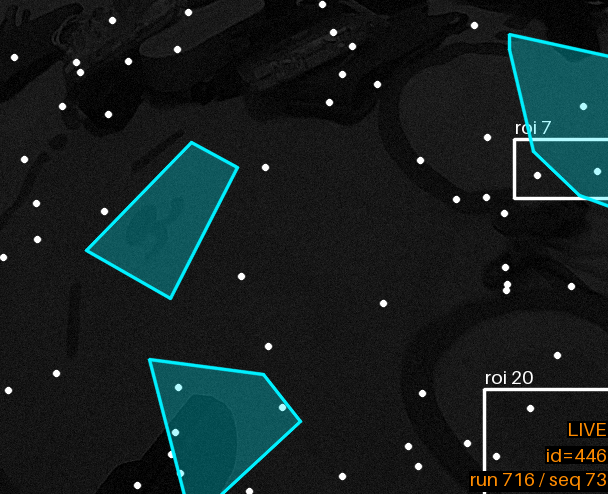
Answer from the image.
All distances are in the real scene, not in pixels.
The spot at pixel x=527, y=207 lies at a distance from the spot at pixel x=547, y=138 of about 1.6 inches.
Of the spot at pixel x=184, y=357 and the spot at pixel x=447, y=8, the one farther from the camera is the spot at pixel x=447, y=8.
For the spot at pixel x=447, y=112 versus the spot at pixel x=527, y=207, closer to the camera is the spot at pixel x=527, y=207.
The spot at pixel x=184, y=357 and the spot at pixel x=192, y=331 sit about 0.5 inches from each other.
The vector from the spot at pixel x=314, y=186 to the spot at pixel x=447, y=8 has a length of 6.0 inches.
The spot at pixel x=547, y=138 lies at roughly 9.4 inches from the camera.
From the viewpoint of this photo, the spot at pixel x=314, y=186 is 10.1 inches away.
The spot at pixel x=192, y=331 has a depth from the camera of 8.9 inches.
